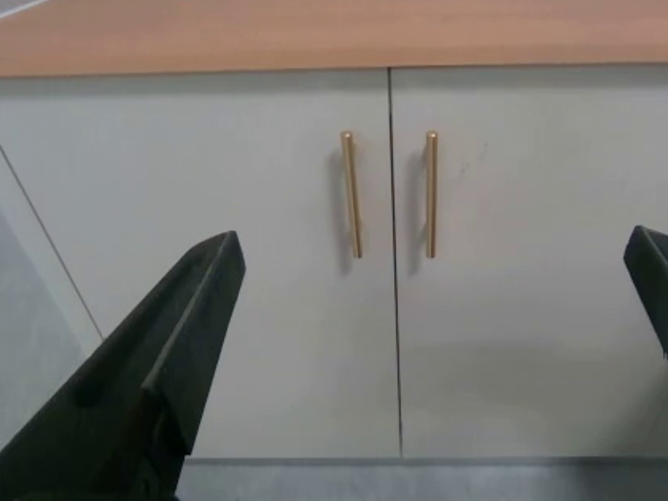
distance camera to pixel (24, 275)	64.7 cm.
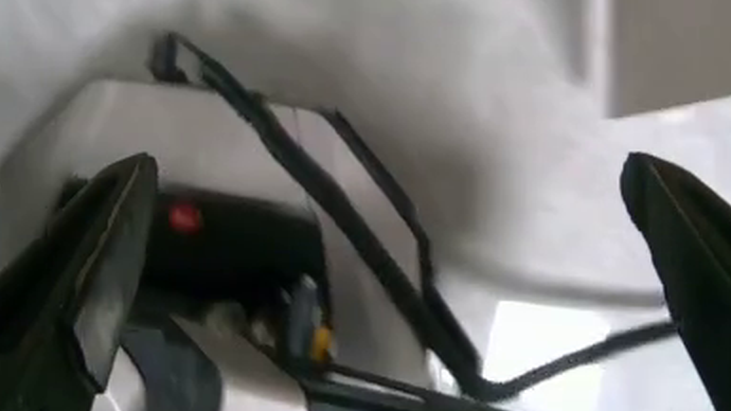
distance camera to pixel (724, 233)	9.2 cm.
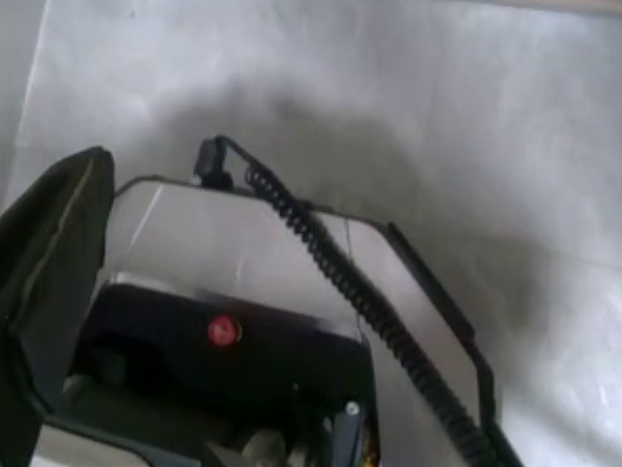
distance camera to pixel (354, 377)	55.1 cm.
